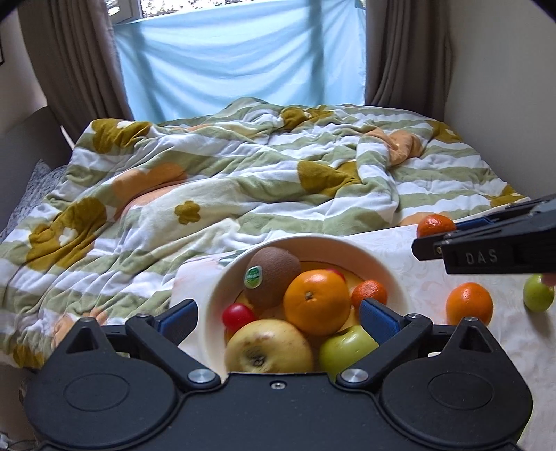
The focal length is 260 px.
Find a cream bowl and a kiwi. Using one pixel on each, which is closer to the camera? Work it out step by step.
Cream bowl: pixel (360, 251), depth: about 25.2 cm
Kiwi: pixel (276, 278), depth: about 22.8 cm
Compare the depths: 22.8 < 25.2
Closer to the camera: kiwi
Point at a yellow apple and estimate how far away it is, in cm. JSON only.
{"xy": [269, 347], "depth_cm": 16.5}
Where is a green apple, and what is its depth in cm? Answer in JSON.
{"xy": [344, 349], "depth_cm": 17.0}
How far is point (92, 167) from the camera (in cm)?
70.1
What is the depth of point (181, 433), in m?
0.041
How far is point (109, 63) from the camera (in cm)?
77.1
